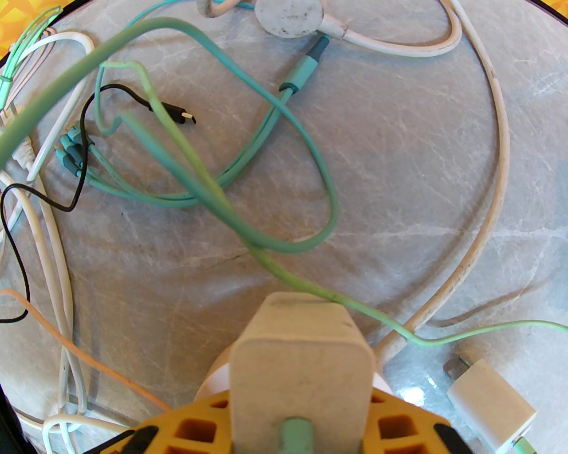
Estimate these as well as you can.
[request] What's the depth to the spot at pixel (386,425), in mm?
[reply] about 67 mm
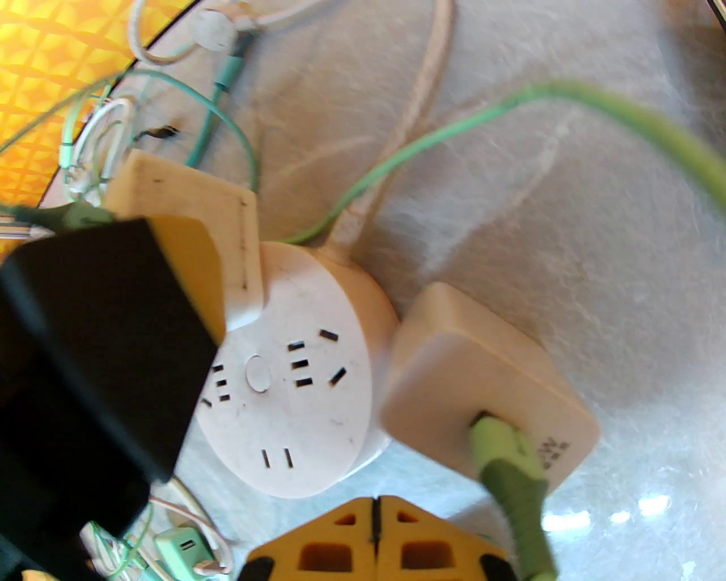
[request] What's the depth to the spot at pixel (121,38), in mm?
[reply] about 247 mm
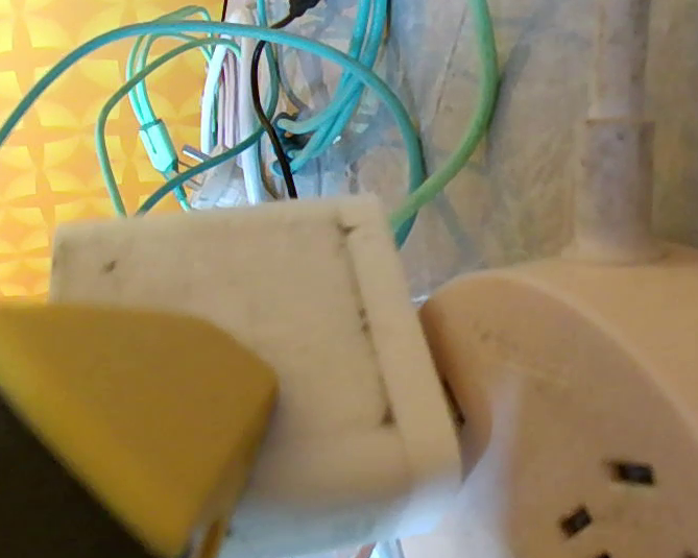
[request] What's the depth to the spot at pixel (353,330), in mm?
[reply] about 97 mm
